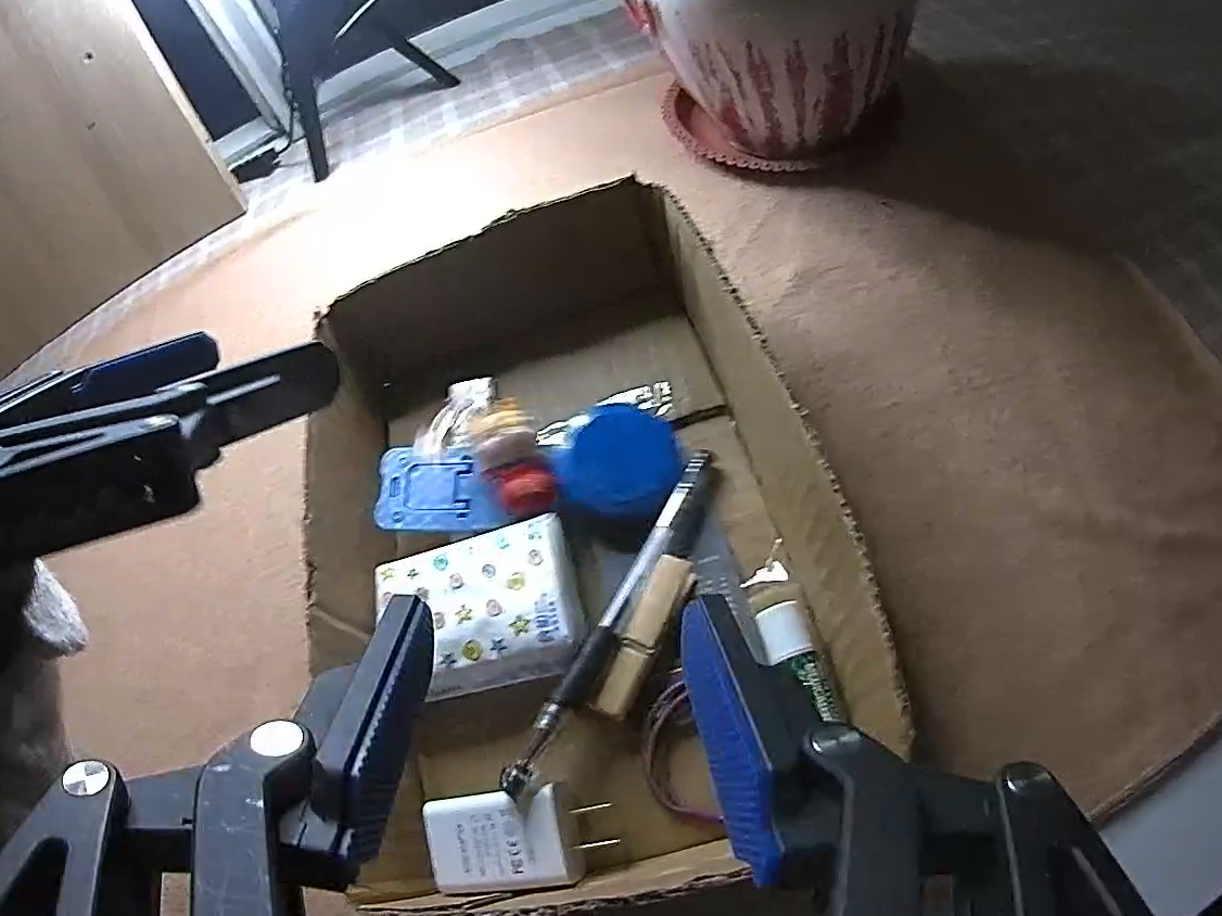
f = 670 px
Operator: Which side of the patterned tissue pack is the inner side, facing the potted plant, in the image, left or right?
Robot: right
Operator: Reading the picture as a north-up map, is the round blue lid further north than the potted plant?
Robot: no
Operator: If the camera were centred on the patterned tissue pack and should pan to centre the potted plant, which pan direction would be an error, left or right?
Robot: left
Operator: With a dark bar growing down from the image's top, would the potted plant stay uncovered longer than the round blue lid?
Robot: no
